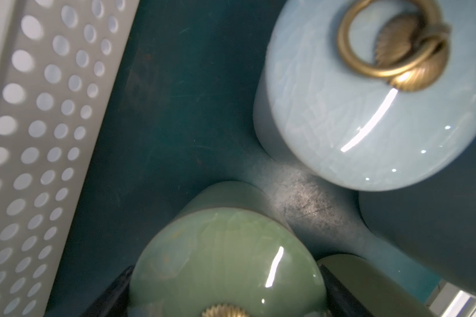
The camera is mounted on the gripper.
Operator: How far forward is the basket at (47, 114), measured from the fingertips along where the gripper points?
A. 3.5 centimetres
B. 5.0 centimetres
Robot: A
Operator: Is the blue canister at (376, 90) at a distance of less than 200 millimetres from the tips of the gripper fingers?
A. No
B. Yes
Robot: B
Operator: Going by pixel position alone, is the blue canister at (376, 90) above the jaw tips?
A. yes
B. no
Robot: A
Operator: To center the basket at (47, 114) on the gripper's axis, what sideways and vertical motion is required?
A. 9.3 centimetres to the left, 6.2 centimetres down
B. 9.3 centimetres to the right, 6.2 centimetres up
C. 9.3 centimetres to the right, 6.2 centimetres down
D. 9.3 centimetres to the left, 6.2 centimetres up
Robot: D
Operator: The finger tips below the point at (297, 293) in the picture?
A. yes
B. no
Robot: B
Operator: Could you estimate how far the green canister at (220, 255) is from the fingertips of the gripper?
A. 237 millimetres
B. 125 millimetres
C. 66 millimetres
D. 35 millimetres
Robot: D
